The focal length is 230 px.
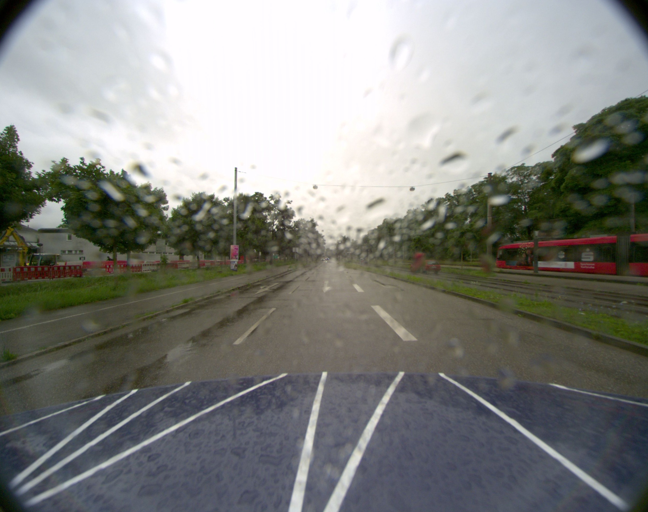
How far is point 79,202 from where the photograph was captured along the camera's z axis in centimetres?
801

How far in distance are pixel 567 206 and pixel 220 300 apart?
33.8 m

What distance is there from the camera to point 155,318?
6.54 metres

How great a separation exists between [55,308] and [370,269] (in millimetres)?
22876

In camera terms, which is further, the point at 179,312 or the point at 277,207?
the point at 277,207

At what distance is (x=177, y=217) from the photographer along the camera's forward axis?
2717 cm

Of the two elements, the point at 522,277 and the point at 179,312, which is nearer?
the point at 179,312

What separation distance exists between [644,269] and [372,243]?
39.8 m

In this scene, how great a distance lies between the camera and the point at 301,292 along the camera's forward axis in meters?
11.2

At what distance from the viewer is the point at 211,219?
27984mm

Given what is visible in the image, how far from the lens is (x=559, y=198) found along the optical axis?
31946mm

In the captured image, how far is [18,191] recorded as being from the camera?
11.0 m

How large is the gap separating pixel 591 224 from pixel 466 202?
81.2ft

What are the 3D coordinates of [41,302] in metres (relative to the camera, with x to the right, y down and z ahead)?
(-8.68, 1.35, 6.95)

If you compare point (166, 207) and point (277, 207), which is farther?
point (277, 207)

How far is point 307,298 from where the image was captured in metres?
9.38

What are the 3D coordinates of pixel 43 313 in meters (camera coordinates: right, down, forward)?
(-8.32, 1.63, 6.72)

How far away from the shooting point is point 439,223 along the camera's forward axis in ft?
194

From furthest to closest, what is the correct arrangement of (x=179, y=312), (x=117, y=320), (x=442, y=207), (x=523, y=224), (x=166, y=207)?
(x=442, y=207)
(x=523, y=224)
(x=166, y=207)
(x=179, y=312)
(x=117, y=320)

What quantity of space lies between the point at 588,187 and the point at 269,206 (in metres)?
40.0

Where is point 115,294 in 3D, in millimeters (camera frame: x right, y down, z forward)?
(-8956, 1527, 9704)

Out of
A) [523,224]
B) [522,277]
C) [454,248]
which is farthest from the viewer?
[523,224]

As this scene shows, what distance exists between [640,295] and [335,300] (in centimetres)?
1351
